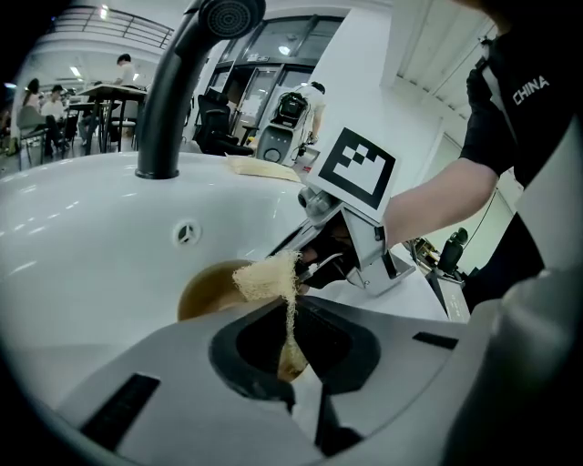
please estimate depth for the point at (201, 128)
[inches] Approximately 44.6 inches.
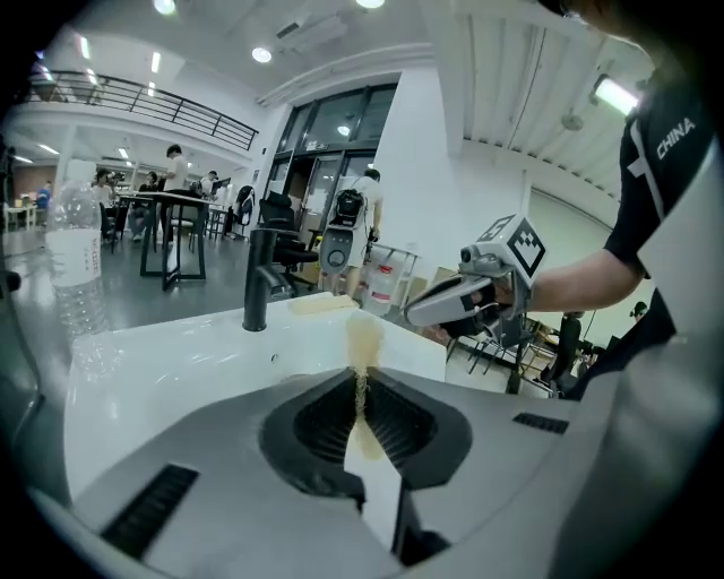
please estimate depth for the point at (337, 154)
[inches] Approximately 127.2 inches.
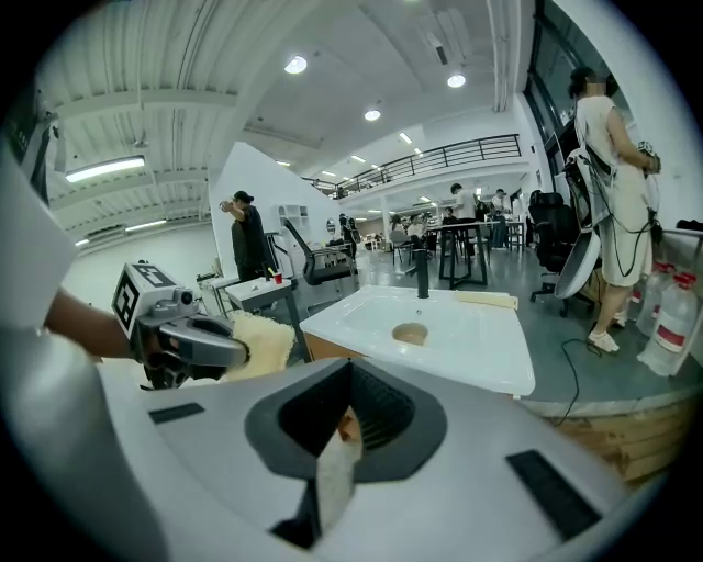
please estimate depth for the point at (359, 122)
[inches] Approximately 200.2 inches.
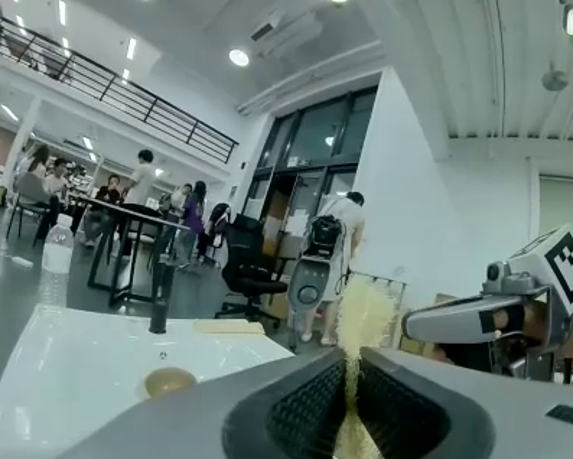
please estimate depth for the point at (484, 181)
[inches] Approximately 71.9 inches.
